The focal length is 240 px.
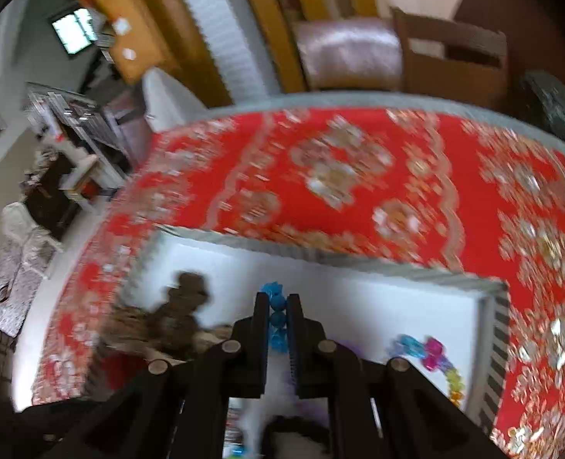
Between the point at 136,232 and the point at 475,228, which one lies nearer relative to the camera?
the point at 475,228

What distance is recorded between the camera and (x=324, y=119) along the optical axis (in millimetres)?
334

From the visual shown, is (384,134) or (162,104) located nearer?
(384,134)

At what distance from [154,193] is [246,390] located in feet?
1.216

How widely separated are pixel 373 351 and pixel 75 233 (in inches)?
124.33

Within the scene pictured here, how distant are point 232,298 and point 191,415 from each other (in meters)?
0.153

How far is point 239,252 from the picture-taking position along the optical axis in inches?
8.28

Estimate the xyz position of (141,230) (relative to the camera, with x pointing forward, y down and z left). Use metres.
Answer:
(0.304, -0.001, 0.208)

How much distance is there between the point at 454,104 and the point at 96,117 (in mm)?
2318

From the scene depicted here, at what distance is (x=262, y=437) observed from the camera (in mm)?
117

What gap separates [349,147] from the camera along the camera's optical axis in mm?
282

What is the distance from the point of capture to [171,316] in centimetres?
18.0

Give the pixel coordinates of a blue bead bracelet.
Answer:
[277, 315]

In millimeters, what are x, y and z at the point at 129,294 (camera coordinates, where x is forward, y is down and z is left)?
(203, 67, 160)

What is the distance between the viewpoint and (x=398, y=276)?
0.498 ft

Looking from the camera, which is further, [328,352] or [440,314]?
[440,314]

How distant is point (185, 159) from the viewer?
1.269ft

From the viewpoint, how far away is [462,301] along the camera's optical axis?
136 mm
